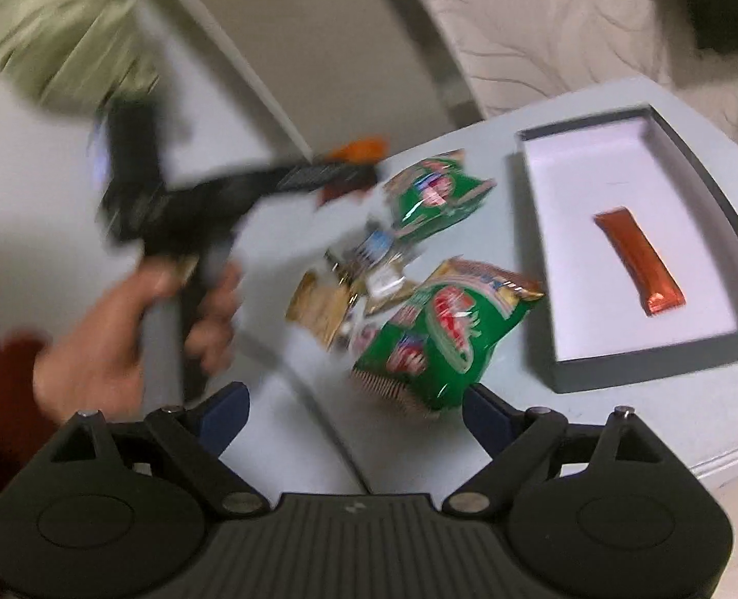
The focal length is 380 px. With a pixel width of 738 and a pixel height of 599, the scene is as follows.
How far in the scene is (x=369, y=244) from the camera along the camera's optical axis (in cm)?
41.1

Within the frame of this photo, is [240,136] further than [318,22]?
Yes

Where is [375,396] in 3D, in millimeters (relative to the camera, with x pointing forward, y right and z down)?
(314, 5, 80)

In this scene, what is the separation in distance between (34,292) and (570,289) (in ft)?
2.144

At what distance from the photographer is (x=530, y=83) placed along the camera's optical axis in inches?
23.28

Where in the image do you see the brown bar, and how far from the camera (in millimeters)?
(637, 262), 253 millimeters

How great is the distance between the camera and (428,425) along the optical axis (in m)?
0.271

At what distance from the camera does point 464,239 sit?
1.266 ft

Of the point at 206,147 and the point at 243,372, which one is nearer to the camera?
the point at 243,372

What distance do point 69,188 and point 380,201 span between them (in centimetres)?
50.5

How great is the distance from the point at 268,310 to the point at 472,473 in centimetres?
33.2

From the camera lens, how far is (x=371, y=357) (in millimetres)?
294

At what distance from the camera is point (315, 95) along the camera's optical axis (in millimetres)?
624

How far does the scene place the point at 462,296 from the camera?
0.829 ft

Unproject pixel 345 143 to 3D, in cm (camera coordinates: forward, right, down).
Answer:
(69.6, -4.3, -29.9)

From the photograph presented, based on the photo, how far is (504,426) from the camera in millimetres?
100

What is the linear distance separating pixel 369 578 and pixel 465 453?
225mm

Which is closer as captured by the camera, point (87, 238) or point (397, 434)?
point (397, 434)
